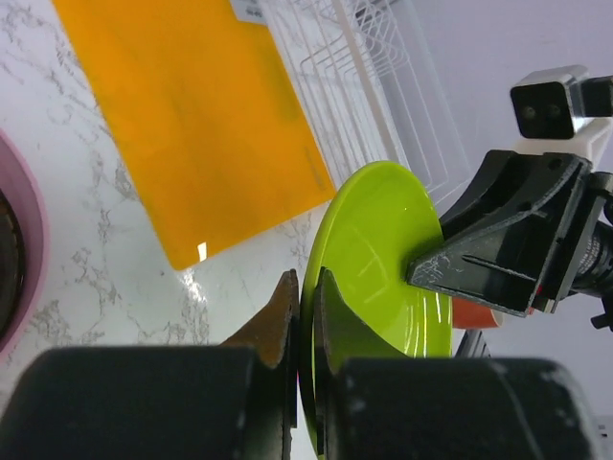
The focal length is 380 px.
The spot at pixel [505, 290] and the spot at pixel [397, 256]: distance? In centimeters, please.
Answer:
7.5 centimeters.
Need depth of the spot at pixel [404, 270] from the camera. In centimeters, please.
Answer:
21.8 centimeters.
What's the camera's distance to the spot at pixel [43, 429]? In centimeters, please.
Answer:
3.0 centimeters.
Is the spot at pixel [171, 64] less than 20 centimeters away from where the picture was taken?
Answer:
No.
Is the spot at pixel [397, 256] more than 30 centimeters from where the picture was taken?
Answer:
No.
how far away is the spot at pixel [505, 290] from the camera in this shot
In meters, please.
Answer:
0.229 meters.
